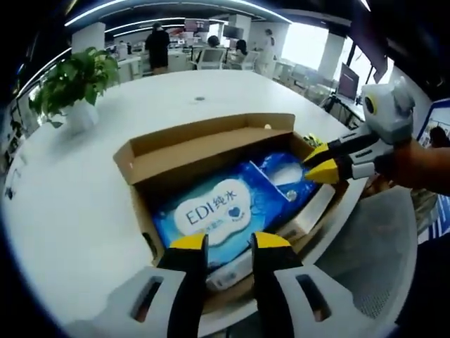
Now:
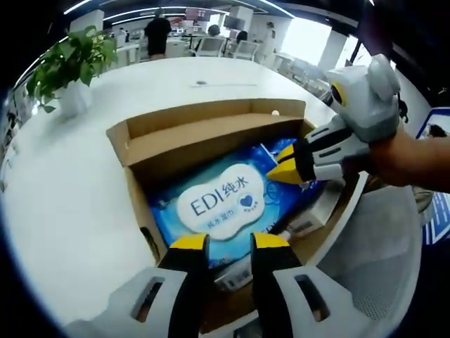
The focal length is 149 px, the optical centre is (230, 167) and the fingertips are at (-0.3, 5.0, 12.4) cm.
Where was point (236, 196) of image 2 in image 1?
[225, 208]
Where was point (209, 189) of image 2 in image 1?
[201, 202]
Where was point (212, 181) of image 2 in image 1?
[205, 195]
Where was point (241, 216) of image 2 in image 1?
[229, 225]
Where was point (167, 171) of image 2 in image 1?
[166, 187]
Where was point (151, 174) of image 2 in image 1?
[152, 189]
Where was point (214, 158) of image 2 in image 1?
[208, 175]
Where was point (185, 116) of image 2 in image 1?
[185, 134]
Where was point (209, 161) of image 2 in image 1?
[203, 177]
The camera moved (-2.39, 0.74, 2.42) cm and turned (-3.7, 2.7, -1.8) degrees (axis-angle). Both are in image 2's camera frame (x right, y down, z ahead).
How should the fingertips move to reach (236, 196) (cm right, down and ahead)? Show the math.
Same point in image 1: (225, 208)
Lens distortion: small
Without the rotation = (225, 208) rotated by (3.7, -2.7, 1.8) degrees = (217, 198)
Parallax in x = 217 − 236 = -19 px
Pixels from centre = 217 − 230 = -13 px
Depth = (focal length × move right − pixels from centre × move ahead) / parallax = (149 × (-2.39) − (-13) × 2.42) / (-19) = (-356.11 − (-31.46)) / (-19) = -324.65 / (-19) = 17.1 cm
Right of the camera = (x − centre x) × depth / focal length = (236 − 230) × 17.1 / 149 = 0.7 cm
Down from the camera = (y − centre y) × depth / focal length = (196 − 167) × 17.1 / 149 = 3.3 cm
Offset = (right, down, depth) − fingertips = (0.7, 3.3, 17.1) − (-0.3, 5.0, 12.4) = (1.0, -1.7, 4.7) cm
Would the fingertips close on that exact spot? no
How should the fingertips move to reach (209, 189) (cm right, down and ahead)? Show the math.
Same point in image 1: (201, 202)
Lens distortion: small
Without the rotation = (201, 202) rotated by (3.7, -2.7, 1.8) degrees = (193, 191)
Parallax in x = 193 − 209 = -16 px
Pixels from centre = 193 − 230 = -37 px
Depth = (focal length × move right − pixels from centre × move ahead) / parallax = (149 × (-2.39) − (-37) × 2.42) / (-16) = (-356.11 − (-89.54)) / (-16) = -266.57 / (-16) = 16.7 cm
Right of the camera = (x − centre x) × depth / focal length = (209 − 230) × 16.7 / 149 = -2.4 cm
Down from the camera = (y − centre y) × depth / focal length = (189 − 167) × 16.7 / 149 = 2.5 cm
Offset = (right, down, depth) − fingertips = (-2.4, 2.5, 16.7) − (-0.3, 5.0, 12.4) = (-2.1, -2.5, 4.3) cm
Would the fingertips close on that exact spot? no
